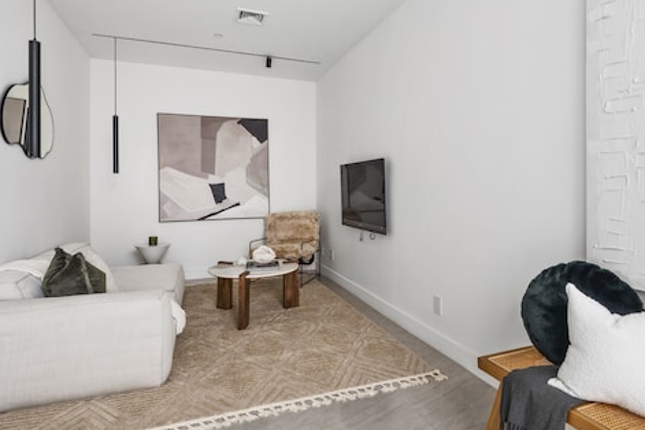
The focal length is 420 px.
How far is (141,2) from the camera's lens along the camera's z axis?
11.4 feet

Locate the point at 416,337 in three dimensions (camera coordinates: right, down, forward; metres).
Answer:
(0.75, 0.96, 3.28)

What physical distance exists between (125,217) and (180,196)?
669 millimetres

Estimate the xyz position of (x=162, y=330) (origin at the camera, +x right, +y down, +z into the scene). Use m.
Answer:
(-0.93, 0.67, 2.58)

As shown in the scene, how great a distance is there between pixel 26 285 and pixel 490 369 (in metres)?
2.62

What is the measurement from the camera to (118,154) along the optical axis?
4978mm

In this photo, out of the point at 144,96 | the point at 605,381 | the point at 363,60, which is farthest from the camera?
the point at 144,96

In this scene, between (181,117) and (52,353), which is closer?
(52,353)

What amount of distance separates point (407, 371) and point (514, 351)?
37.0 inches

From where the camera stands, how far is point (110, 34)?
4254mm

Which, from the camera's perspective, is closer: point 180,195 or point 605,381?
point 605,381

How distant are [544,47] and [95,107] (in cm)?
498

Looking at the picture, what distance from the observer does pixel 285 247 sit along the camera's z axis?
5.05 m

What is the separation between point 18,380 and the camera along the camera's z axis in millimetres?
2381

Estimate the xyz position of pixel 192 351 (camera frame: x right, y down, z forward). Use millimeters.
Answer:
(-920, 970, 3145)

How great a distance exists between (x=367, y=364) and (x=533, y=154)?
1.71m

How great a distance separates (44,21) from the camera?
3474 mm

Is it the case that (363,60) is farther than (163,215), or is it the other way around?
(163,215)

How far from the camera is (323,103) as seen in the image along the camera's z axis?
5546 mm

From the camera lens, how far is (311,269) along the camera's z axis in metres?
5.66

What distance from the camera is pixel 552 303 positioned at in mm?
1697

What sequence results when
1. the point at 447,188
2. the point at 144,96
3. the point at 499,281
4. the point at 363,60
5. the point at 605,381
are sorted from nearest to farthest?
1. the point at 605,381
2. the point at 499,281
3. the point at 447,188
4. the point at 363,60
5. the point at 144,96

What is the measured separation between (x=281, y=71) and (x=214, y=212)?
2.06m
